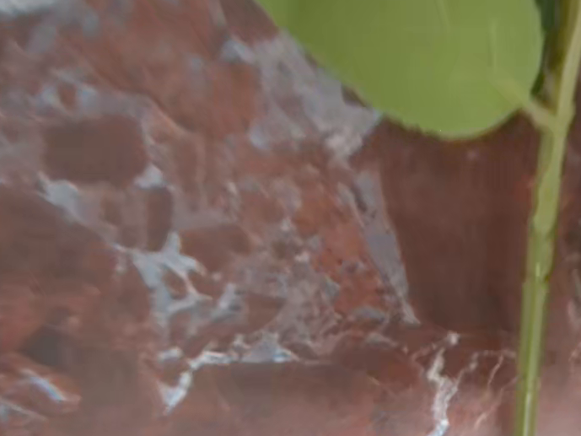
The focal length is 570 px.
What depth would a depth sensor at the camera report for the spot at [469, 171]? Answer in a sentence. It's about 109 mm away.
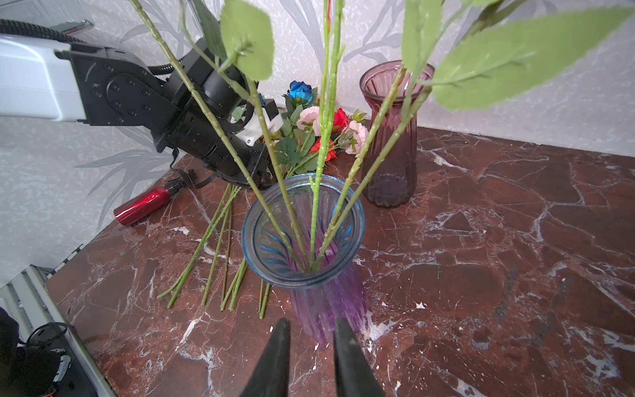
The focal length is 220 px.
What depth would a depth sensor at the camera report for the spot at [498, 199]? Answer in a sentence. It's about 400 mm away.
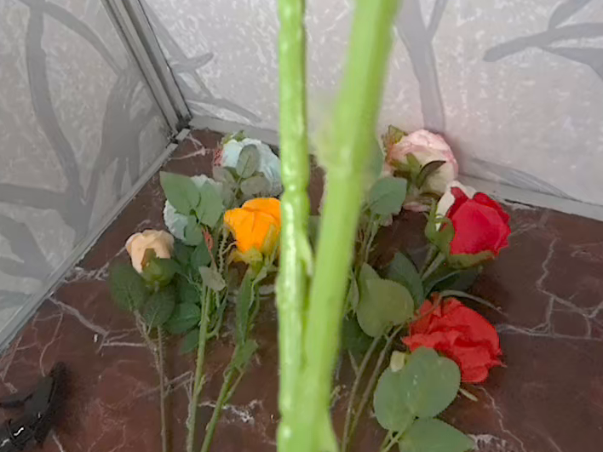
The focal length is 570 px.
What depth would a depth sensor at the camera report for the spot at [64, 100]? Answer in a sentence. It's about 701 mm away.
